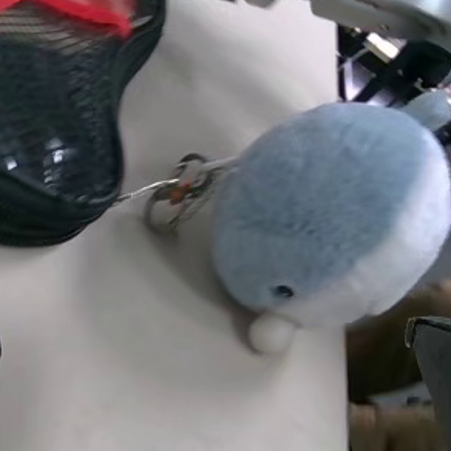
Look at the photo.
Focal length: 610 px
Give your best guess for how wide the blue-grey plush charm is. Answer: Roughly 7.5 centimeters
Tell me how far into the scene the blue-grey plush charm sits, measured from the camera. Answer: Roughly 18.0 centimeters
